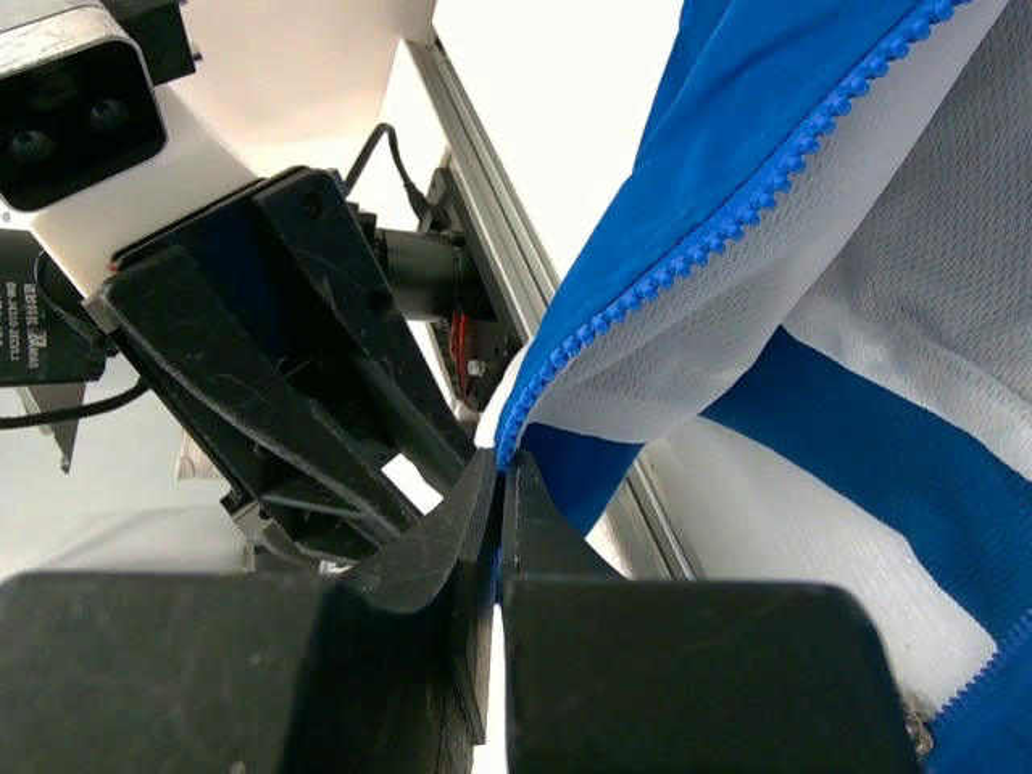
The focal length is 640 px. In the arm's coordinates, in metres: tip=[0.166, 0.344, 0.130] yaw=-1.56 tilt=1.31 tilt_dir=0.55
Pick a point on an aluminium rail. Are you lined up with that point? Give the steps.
Aluminium rail: at (492, 242)
Where the gripper would land if lowered straight down: (579, 463)
Offset right in the image ≈ -0.234 m
Offset up in the image ≈ 0.140 m
Image right, in the arm's axes = (cos(yaw), sin(yaw)) = (cos(-1.56), sin(-1.56)) = (0.011, -1.000)
Image up, in the arm's axes = (-sin(yaw), cos(yaw)) = (1.000, 0.011)
Move = offset right × image right + offset up × image up = -0.234 × (0.011, -1.000) + 0.140 × (1.000, 0.011) = (0.137, 0.236) m
Target = tip + move = (0.166, 0.344) + (0.137, 0.236) = (0.303, 0.580) m
Length of the move = √(0.137² + 0.236²) = 0.273 m
Lined up (within 0.02 m)? 0.273 ≥ 0.02, so no
